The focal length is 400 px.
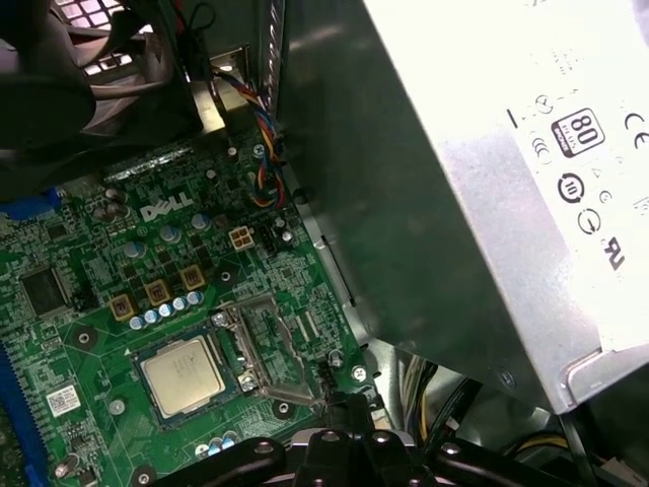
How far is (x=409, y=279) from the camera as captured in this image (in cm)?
12.9

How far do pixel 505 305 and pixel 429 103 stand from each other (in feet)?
0.148

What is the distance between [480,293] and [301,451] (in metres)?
0.060

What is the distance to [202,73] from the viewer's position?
0.127 metres

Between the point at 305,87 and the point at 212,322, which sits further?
the point at 212,322

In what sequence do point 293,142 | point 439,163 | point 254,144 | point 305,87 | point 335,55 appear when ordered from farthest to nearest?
point 254,144, point 293,142, point 305,87, point 335,55, point 439,163

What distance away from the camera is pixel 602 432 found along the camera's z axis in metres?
0.225

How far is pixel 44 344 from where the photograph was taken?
195 millimetres

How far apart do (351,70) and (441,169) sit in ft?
0.133

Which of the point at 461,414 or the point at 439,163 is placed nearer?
the point at 439,163

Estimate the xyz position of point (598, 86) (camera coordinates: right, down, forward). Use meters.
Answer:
(0.063, -0.037, 0.090)

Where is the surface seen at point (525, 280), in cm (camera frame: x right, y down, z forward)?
(4.2, 0.7, 8.3)

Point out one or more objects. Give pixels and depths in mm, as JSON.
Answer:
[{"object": "cpu", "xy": [184, 376], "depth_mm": 197}, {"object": "grey power supply", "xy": [456, 203], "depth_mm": 84}]

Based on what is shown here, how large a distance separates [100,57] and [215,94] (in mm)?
82

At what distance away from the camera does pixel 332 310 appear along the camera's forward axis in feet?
0.718

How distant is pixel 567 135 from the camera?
0.088 metres

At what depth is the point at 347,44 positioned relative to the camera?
0.328ft

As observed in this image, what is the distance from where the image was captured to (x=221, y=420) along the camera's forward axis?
0.204 m
